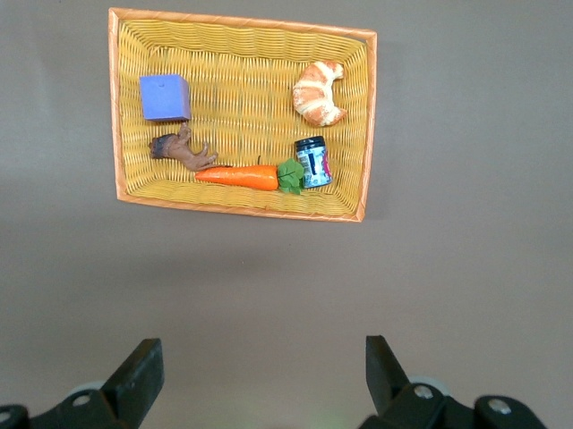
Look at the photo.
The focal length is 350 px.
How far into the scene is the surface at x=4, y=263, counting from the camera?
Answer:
627 mm
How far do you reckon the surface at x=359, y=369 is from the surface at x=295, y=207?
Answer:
340 mm
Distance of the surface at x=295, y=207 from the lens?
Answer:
560 mm
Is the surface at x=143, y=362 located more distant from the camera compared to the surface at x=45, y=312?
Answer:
no
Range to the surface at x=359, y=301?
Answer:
631 mm
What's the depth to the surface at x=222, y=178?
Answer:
578 mm
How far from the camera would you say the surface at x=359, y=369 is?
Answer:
651 mm
